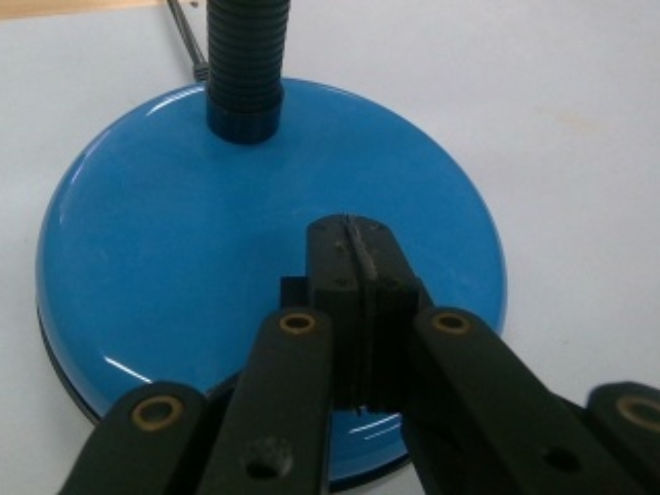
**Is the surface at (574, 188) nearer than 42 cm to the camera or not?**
Yes

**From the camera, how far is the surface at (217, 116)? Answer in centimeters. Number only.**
13.9

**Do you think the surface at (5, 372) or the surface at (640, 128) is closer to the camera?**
surface at (5, 372)

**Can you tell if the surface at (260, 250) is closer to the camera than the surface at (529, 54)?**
Yes

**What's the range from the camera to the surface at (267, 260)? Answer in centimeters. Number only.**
12.1

